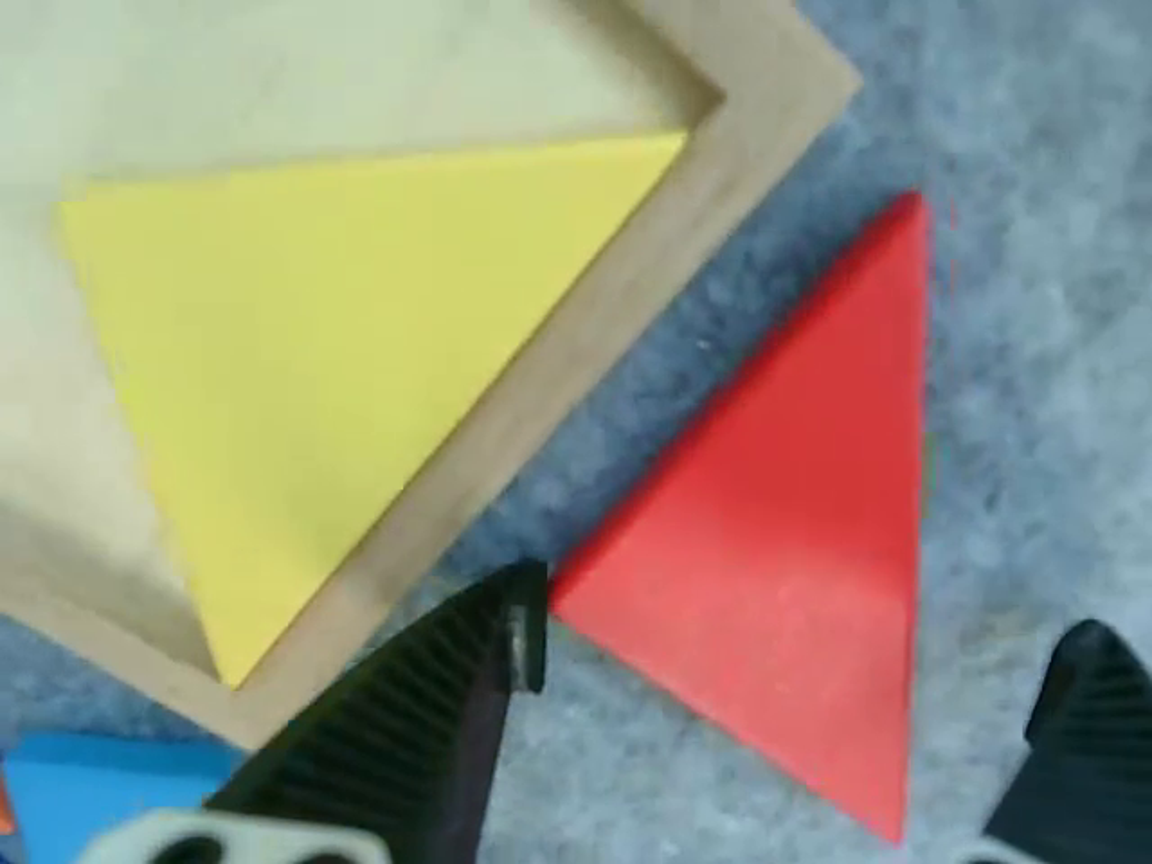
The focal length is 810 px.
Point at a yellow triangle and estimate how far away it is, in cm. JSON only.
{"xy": [306, 323], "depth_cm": 9.2}
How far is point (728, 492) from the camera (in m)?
0.10
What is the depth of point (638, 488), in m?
0.11
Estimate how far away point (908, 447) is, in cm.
9.7
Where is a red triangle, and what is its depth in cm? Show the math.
Pixel: (749, 576)
Edges: (624, 502), (919, 517)
Span in pixels = √((919 - 624)² + (517 - 502)²) = 295 px
Actual span ≈ 3.7 cm
Distance from the camera = focal length · actual span / span in pixels = 810 · 3.7 / 295 = 10.2 cm
